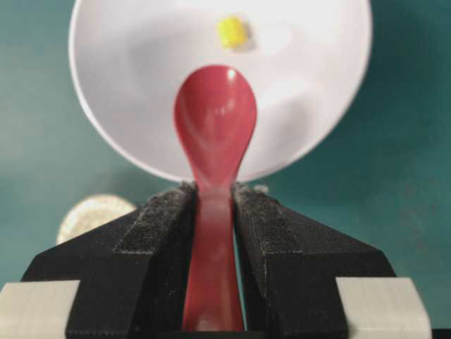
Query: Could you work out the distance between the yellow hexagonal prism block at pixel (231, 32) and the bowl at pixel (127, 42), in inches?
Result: Looks like 2.4 in.
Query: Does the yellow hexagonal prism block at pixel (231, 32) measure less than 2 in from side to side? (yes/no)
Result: yes
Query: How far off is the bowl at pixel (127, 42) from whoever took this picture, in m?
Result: Its depth is about 0.265 m.
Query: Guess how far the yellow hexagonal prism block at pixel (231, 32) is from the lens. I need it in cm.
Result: 27.0 cm or so.
